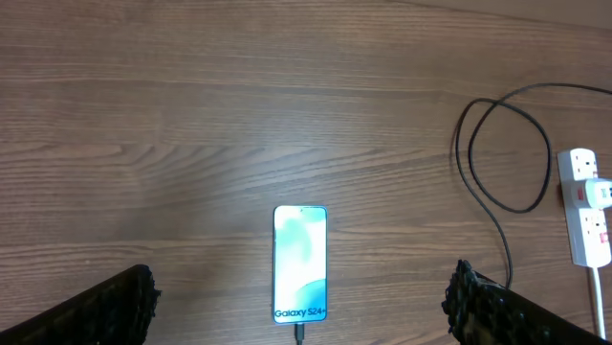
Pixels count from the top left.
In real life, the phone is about 15.7 cm long.
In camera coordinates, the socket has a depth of 53.7 cm.
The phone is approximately 7.5 cm in width.
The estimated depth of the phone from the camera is 43.3 cm.
